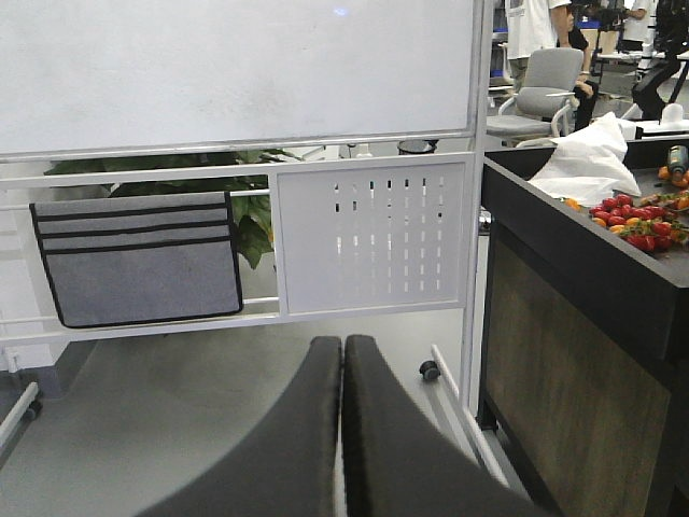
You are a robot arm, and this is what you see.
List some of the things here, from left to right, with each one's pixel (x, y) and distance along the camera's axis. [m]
1. white rolling whiteboard: [78, 74]; 1.028 m
2. gray fabric pouch: [142, 260]; 1.158 m
3. white plastic bag: [586, 166]; 1.179 m

